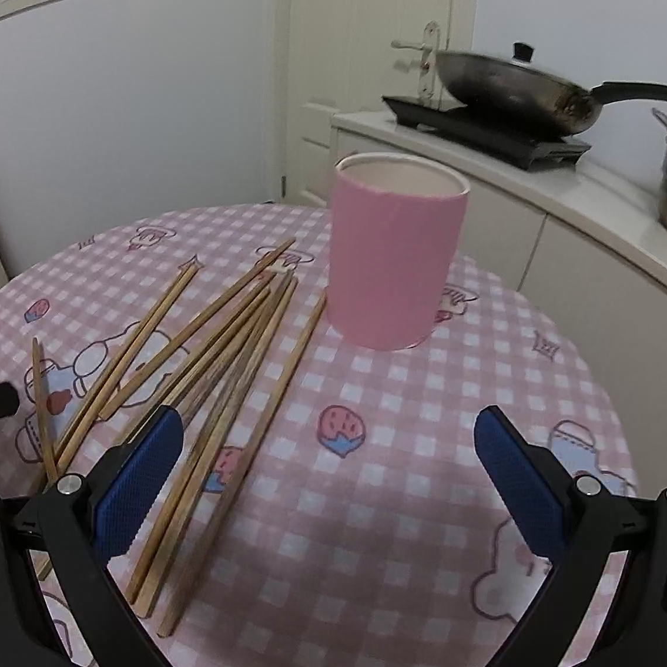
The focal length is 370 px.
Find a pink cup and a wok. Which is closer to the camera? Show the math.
Pink cup: at (398, 210), depth ≈ 18.0 cm
Wok: at (545, 103), depth ≈ 39.5 cm
Depths: 18.0 < 39.5
Answer: pink cup
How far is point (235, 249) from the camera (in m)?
0.329
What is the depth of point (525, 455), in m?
0.082
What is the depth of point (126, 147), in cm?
122.2
